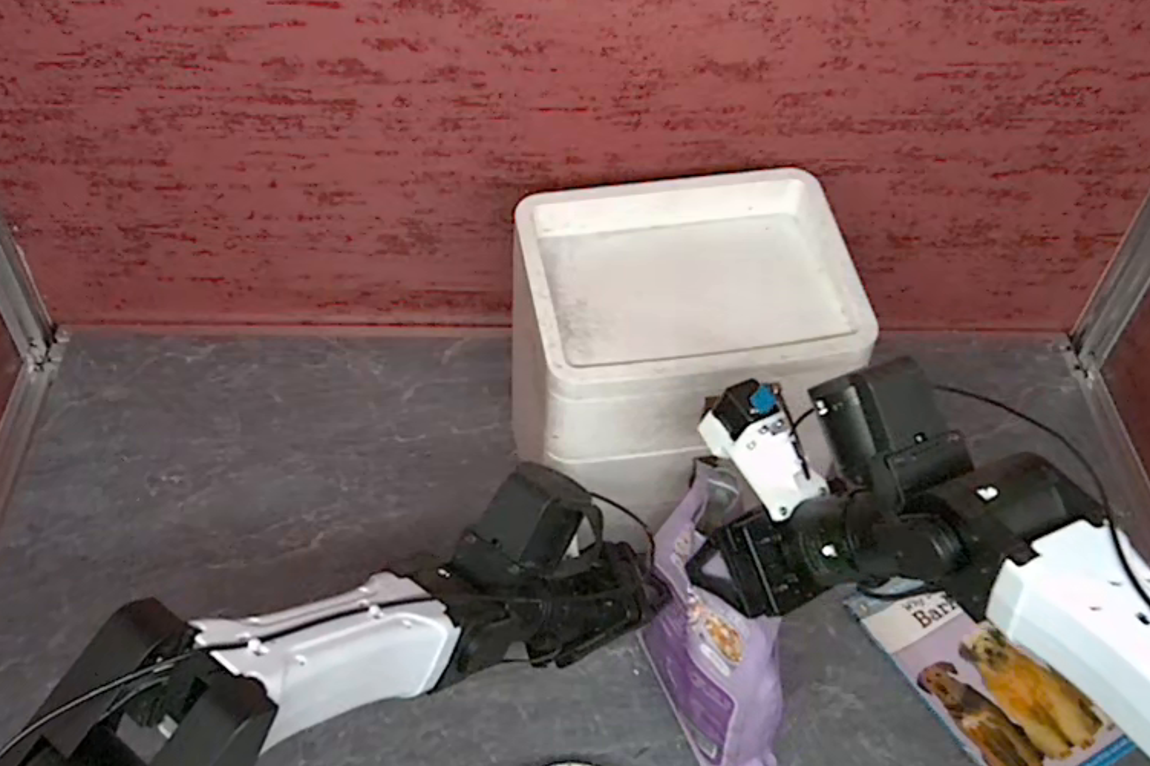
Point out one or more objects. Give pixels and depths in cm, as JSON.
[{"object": "purple oats bag", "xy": [714, 662], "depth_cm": 82.7}, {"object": "dog picture book", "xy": [977, 673], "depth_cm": 96.8}, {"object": "white foam box stack", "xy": [633, 305], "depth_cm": 93.4}]
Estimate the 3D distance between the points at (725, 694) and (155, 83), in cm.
74.3
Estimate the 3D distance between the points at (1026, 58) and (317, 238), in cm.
70.7
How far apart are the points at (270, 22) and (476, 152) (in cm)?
22.5
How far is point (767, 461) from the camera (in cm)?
73.0
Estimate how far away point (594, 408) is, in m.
0.89
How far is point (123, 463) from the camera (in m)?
1.12
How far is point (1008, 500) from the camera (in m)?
0.57
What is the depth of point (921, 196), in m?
1.12
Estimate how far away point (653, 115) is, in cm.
105.2
